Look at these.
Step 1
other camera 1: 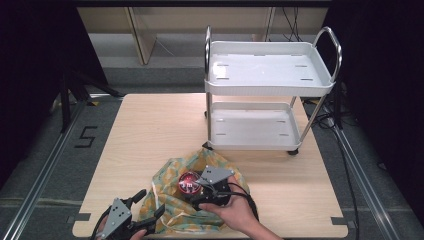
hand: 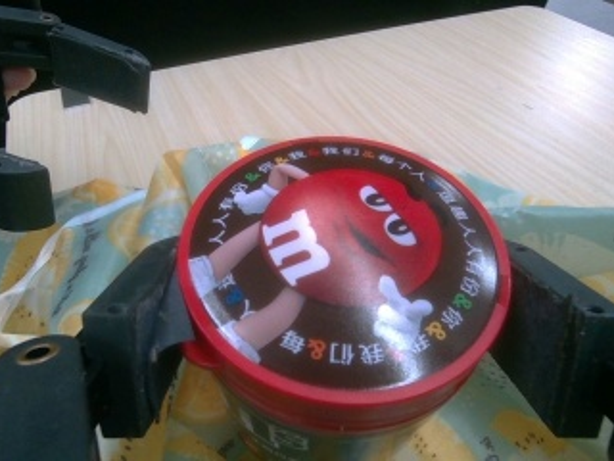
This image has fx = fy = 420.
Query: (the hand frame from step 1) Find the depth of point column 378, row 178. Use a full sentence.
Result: The camera is separated from point column 378, row 178 by 8.0 centimetres.
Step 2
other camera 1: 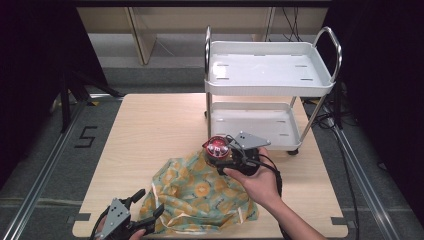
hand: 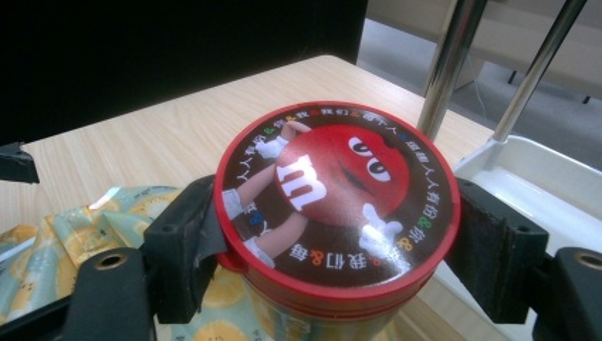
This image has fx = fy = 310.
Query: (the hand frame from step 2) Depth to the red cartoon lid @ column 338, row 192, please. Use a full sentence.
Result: The red cartoon lid @ column 338, row 192 has a depth from the camera of 7.8 centimetres.
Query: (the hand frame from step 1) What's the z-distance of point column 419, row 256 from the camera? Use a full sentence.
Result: From where the picture was taken, point column 419, row 256 is about 7.0 centimetres away.
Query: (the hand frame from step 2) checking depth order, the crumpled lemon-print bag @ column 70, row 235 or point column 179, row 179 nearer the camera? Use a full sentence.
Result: Comparing the crumpled lemon-print bag @ column 70, row 235 and point column 179, row 179, the smaller distance from the camera belongs to the crumpled lemon-print bag @ column 70, row 235.
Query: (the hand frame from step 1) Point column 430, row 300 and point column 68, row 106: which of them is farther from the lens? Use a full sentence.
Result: Of point column 430, row 300 and point column 68, row 106, the one farther from the camera is point column 68, row 106.
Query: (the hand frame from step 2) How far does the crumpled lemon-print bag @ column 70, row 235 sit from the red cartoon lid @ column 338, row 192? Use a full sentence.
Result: From the red cartoon lid @ column 338, row 192 to the crumpled lemon-print bag @ column 70, row 235 it is 19.8 centimetres.
